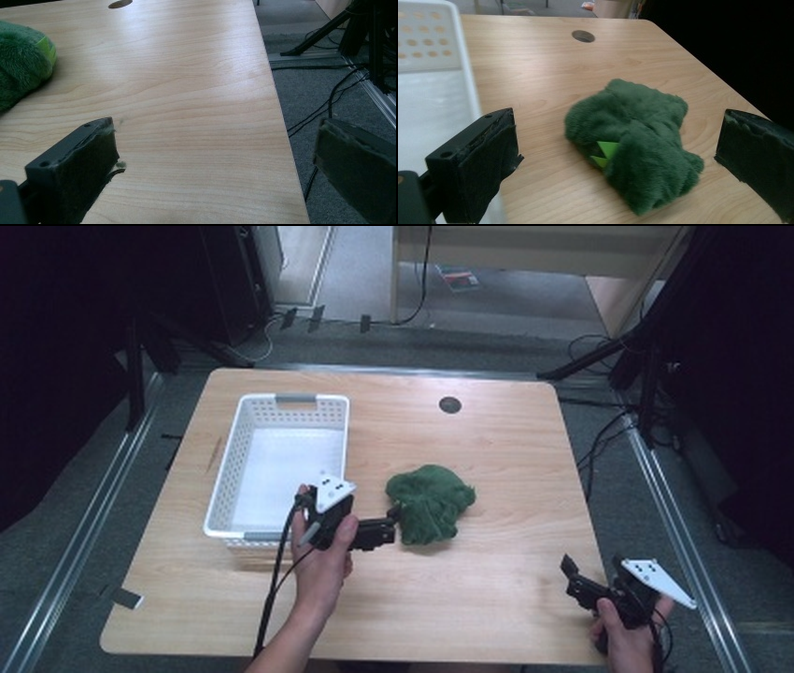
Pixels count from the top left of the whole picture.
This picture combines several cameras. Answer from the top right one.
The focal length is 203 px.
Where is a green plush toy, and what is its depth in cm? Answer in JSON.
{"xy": [636, 145], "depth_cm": 18.8}
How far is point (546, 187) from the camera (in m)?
0.194
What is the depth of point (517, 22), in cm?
38.6
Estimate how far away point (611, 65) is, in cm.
36.5
